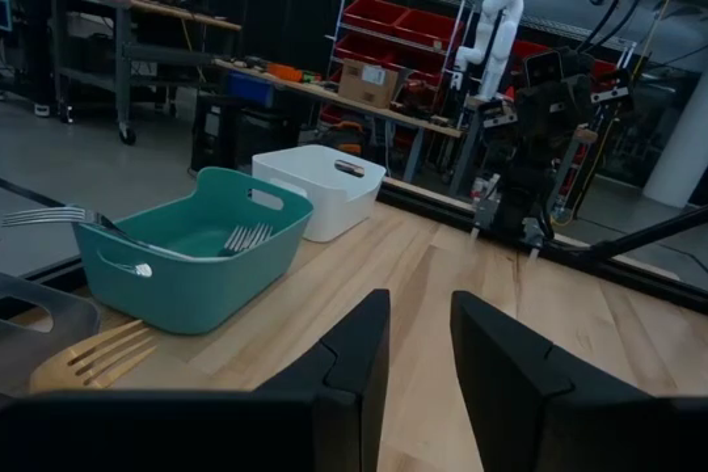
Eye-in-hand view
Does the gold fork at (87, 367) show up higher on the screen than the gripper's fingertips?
no
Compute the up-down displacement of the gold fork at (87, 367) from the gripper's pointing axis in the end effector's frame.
7.4cm down
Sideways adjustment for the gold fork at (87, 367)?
15.9cm to the left
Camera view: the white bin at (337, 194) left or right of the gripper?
left
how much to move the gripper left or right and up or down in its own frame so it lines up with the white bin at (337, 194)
7.6cm to the left, 7.5cm down
